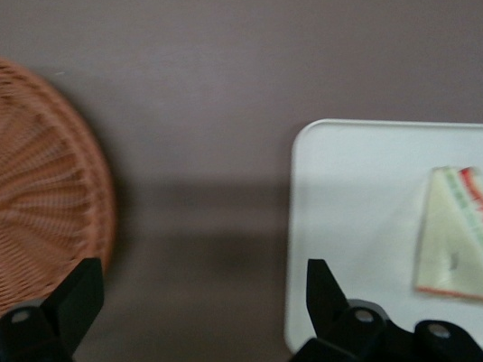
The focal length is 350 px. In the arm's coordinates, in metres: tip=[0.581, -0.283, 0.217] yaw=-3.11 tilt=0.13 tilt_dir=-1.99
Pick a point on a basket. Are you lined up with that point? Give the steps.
Basket: pixel (4, 200)
Going straight down, the gripper lands at: (210, 192)
Gap right in the image ≈ -0.202 m
Gap up in the image ≈ -0.002 m
Image right, in the arm's axes = (cos(yaw), sin(yaw)) = (cos(-3.11), sin(-3.11)) = (-1.000, -0.032)
Image up, in the arm's axes = (-sin(yaw), cos(yaw)) = (0.032, -1.000)
Move = gap right × image right + gap up × image up = -0.202 × (-1.000, -0.032) + (-0.002) × (0.032, -1.000) = (0.202, 0.008) m
Goal = tip + move = (0.581, -0.283) + (0.202, 0.008) = (0.783, -0.275) m
Length of the move = √(0.202² + 0.008²) = 0.202 m
Lined up (within 0.02 m)? 0.202 ≥ 0.02, so no
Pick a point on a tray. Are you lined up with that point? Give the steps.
Tray: pixel (349, 200)
Going straight down, the gripper lands at: (210, 192)
Gap right in the image ≈ 0.151 m
Gap up in the image ≈ -0.014 m
Image right, in the arm's axes = (cos(yaw), sin(yaw)) = (cos(-3.11), sin(-3.11)) = (-1.000, -0.032)
Image up, in the arm's axes = (-sin(yaw), cos(yaw)) = (0.032, -1.000)
Move = gap right × image right + gap up × image up = 0.151 × (-1.000, -0.032) + (-0.014) × (0.032, -1.000) = (-0.151, 0.009) m
Goal = tip + move = (0.581, -0.283) + (-0.151, 0.009) = (0.430, -0.274) m
Length of the move = √((-0.151)² + 0.009²) = 0.151 m
Lined up (within 0.02 m)? 0.151 ≥ 0.02, so no
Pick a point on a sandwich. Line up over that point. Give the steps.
Sandwich: pixel (466, 238)
Going straight down, the gripper lands at: (210, 192)
Gap right in the image ≈ 0.262 m
Gap up in the image ≈ -0.050 m
Image right, in the arm's axes = (cos(yaw), sin(yaw)) = (cos(-3.11), sin(-3.11)) = (-1.000, -0.032)
Image up, in the arm's axes = (-sin(yaw), cos(yaw)) = (0.032, -1.000)
Move = gap right × image right + gap up × image up = 0.262 × (-1.000, -0.032) + (-0.050) × (0.032, -1.000) = (-0.264, 0.042) m
Goal = tip + move = (0.581, -0.283) + (-0.264, 0.042) = (0.317, -0.241) m
Length of the move = √((-0.264)² + 0.042²) = 0.267 m
Lined up before moving (within 0.02 m)? 0.267 ≥ 0.02, so no
